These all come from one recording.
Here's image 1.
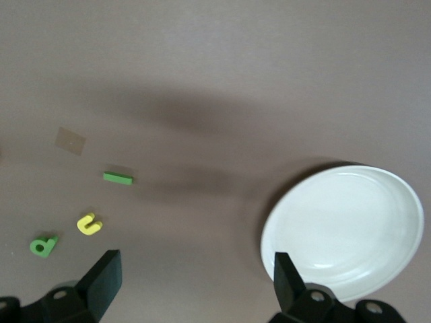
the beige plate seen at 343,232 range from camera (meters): 0.336
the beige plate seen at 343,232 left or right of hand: right
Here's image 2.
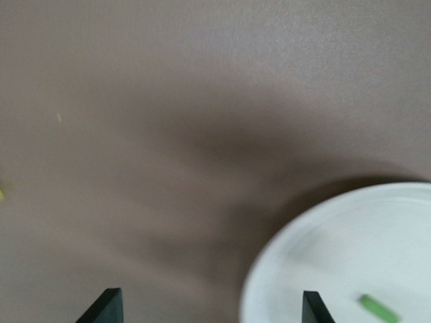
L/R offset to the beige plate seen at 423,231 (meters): 0.137 right
